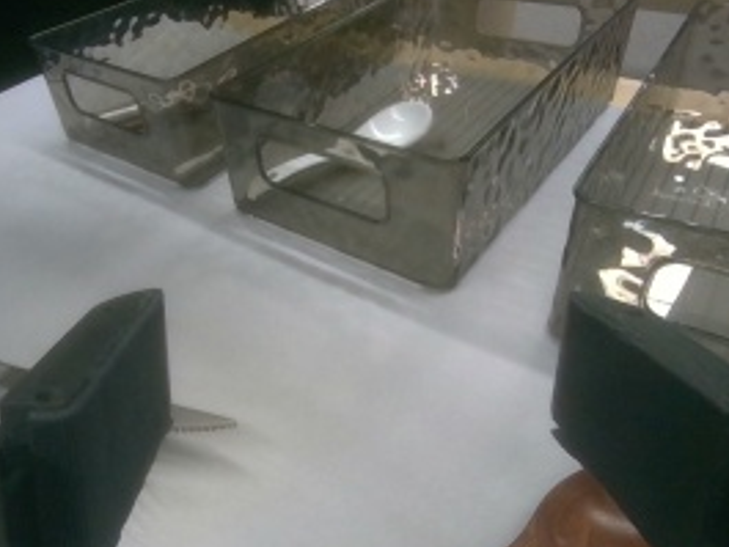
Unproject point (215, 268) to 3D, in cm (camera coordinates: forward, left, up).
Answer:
(32.9, 8.4, 0.3)

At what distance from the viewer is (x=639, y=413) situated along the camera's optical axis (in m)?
0.085

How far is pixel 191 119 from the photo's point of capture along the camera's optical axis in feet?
1.189

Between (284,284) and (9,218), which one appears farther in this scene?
(9,218)

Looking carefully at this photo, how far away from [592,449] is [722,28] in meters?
0.406

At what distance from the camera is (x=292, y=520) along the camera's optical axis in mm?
218

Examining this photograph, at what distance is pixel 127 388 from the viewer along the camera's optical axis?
2.95 inches

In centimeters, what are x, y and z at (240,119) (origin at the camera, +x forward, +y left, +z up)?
(31.5, 6.6, 8.2)

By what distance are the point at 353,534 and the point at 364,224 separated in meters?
0.152

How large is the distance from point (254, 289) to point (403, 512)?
143 millimetres

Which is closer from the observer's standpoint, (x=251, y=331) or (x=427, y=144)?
(x=251, y=331)

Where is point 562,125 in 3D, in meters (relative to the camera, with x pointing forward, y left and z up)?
(0.368, -0.116, 0.088)

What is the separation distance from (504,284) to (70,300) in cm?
23.2

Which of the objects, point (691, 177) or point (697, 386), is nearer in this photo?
point (697, 386)

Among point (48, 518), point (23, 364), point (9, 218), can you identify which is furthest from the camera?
point (9, 218)

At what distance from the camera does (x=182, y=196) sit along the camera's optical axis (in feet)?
1.266

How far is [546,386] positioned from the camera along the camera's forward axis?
0.265 m

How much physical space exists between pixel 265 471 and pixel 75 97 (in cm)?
31.8

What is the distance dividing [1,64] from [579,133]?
0.560 metres

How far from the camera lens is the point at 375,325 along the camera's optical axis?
294 millimetres

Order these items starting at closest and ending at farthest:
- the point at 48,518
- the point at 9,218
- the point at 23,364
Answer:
the point at 48,518 → the point at 23,364 → the point at 9,218

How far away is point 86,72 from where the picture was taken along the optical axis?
0.378 meters

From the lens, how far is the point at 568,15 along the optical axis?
44.8 centimetres
